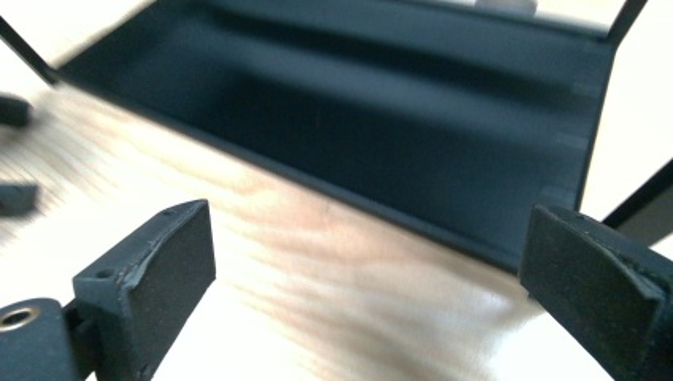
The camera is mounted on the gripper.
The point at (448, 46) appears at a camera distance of 23.6 cm.
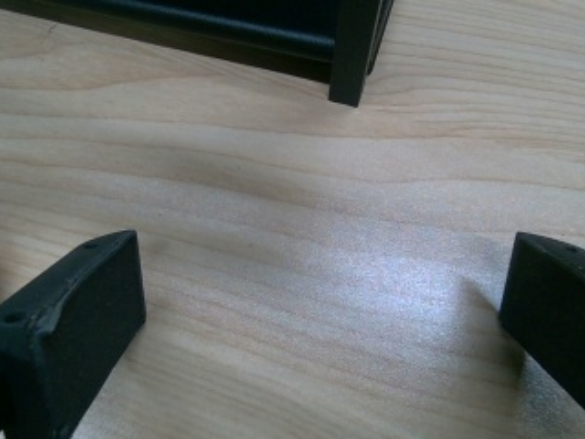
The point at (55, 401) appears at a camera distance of 6.5 cm.
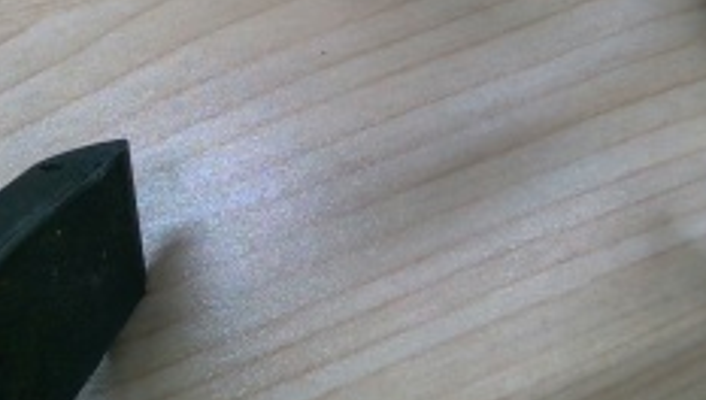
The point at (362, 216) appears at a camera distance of 7.5 cm.
